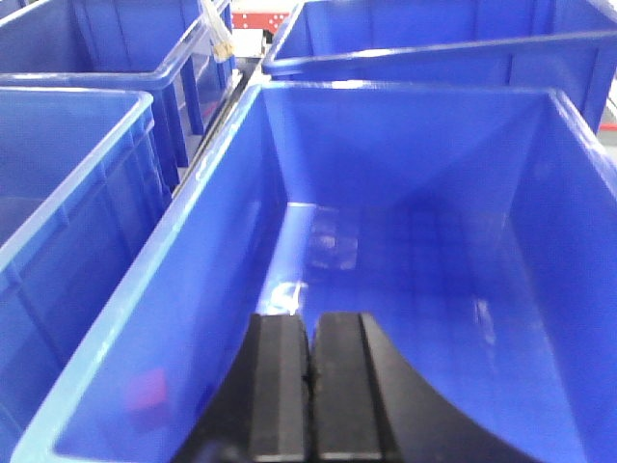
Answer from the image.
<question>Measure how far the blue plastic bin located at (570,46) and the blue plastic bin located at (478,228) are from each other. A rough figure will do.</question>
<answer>10 inches</answer>
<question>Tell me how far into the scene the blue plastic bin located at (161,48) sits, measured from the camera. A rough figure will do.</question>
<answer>38 inches</answer>
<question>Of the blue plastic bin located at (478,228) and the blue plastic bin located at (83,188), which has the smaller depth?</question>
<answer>the blue plastic bin located at (83,188)</answer>
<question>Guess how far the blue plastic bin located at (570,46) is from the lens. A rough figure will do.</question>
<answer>23 inches</answer>
